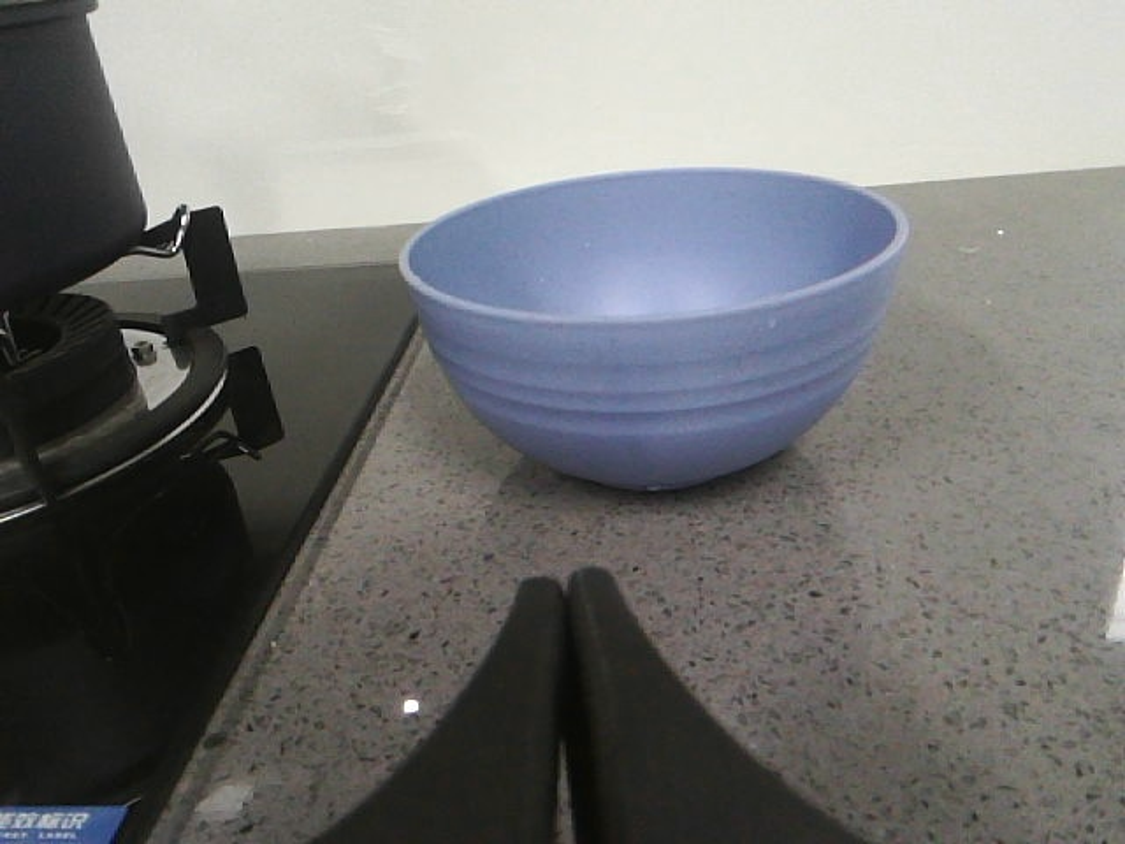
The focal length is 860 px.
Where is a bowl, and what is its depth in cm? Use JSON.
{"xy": [645, 329], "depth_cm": 19.7}
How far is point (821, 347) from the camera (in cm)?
21.3
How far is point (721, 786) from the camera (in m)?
0.067
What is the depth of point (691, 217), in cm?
32.9
